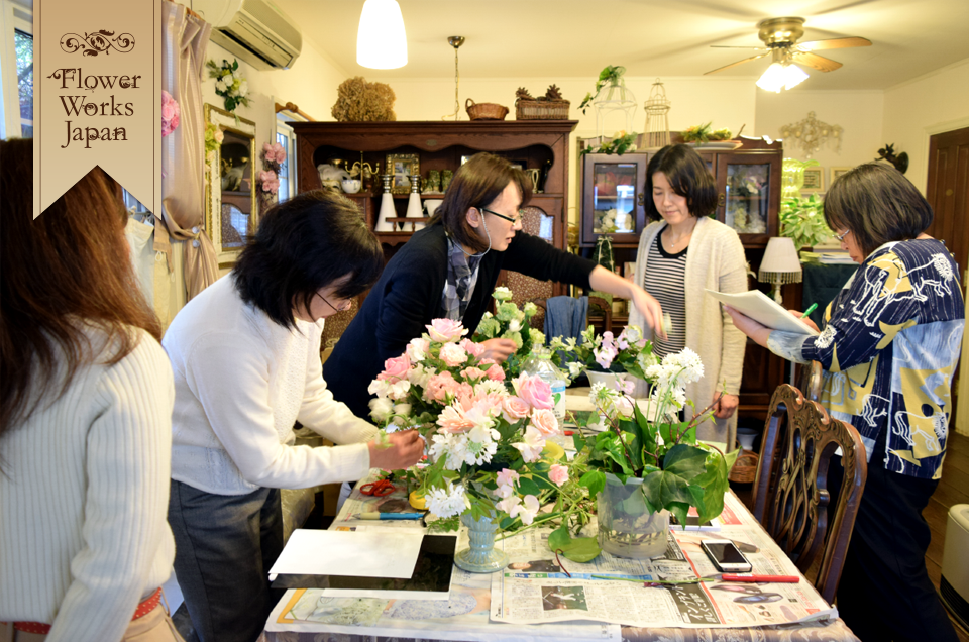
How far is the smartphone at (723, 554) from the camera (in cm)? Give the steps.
Opposite edges: (701, 541), (751, 571)
True size across the view ≈ 10.9 cm
Size in the image = √((751 - 701)² + (571 - 541)²) = 58 px
Focal length ≈ 660 px
Distance = focal length × true size / size in the image = 660 × 10.9 / 58 = 124.0 cm
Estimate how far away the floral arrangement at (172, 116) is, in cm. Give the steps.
Opposite edges: (165, 90), (165, 136)
True size across the view ≈ 16.8 cm
Size in the image = 136 - 90 = 46 px
Distance = focal length × true size / size in the image = 660 × 16.8 / 46 = 241.0 cm
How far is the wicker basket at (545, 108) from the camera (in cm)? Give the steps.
Opposite edges: (515, 109), (569, 109)
True size across the view ≈ 34.3 cm
Size in the image = 569 - 515 = 54 px
Distance = focal length × true size / size in the image = 660 × 34.3 / 54 = 419.2 cm
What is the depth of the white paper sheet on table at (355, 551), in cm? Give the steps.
Opposite edges: (277, 557), (418, 555)
True size across the view ≈ 25.3 cm
Size in the image = √((418 - 277)² + (557 - 555)²) = 141 px
Distance = focal length × true size / size in the image = 660 × 25.3 / 141 = 118.4 cm
